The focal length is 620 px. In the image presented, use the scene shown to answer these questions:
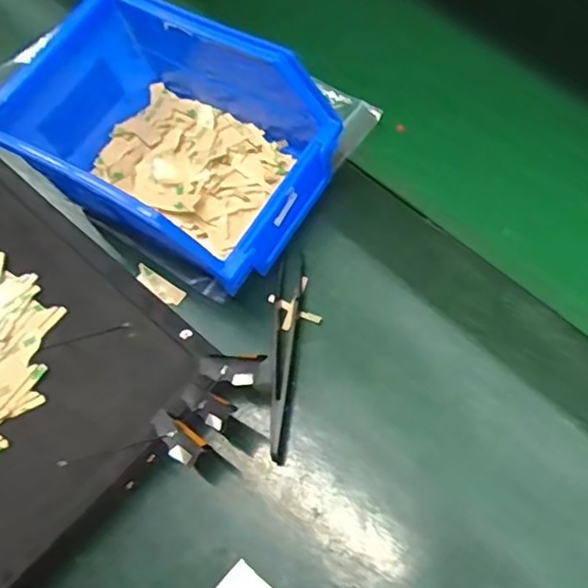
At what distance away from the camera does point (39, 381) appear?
1.073 feet

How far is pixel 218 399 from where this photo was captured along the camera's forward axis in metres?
0.291

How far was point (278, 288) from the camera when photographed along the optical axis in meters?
0.329

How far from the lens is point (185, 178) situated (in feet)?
1.167

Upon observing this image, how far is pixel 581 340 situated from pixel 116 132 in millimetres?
288

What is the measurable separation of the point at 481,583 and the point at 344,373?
11.6cm

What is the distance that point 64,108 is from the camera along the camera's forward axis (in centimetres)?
36.5

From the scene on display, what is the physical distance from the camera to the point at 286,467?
0.291 m

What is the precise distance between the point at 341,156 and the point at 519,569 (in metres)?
0.236

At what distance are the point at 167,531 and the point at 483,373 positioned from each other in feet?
0.546

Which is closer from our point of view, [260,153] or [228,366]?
[228,366]

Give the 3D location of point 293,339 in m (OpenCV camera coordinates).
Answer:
(0.001, 0.024, 0.319)

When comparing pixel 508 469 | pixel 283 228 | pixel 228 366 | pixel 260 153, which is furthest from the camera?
pixel 260 153

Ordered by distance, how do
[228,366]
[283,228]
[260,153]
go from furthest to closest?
[260,153]
[283,228]
[228,366]

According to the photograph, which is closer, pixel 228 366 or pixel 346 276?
pixel 228 366

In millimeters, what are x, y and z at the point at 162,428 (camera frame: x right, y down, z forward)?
(-58, 62, 289)

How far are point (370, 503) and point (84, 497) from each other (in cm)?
12.6

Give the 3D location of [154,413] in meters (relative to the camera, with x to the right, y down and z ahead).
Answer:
(-0.063, 0.055, 0.293)

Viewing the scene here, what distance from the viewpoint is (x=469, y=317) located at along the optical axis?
307 mm

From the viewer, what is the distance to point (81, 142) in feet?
1.254

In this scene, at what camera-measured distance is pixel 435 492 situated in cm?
27.1

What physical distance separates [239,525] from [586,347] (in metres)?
0.190

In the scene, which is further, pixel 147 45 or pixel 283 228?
pixel 147 45
